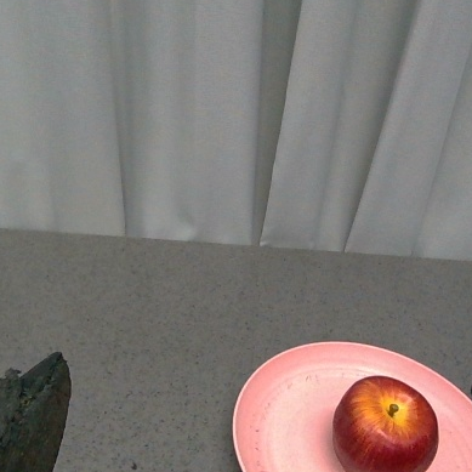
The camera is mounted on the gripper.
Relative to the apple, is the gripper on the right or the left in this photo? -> Left
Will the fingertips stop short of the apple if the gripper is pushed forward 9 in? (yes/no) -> No
